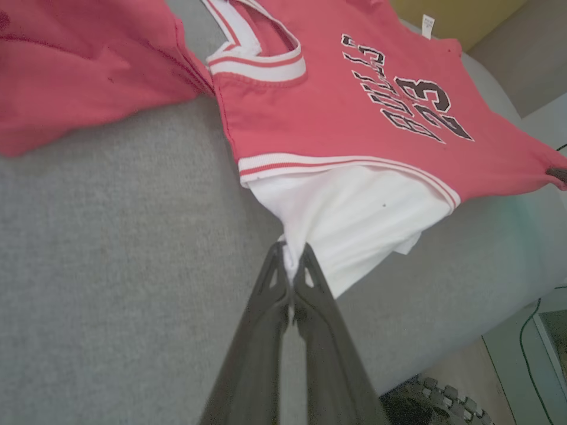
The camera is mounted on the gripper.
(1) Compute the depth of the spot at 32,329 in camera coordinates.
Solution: 0.127 m.
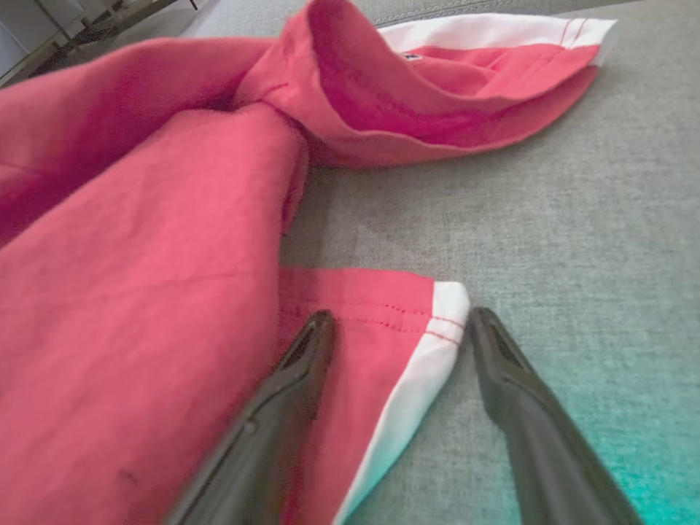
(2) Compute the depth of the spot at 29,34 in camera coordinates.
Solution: 2.036 m.
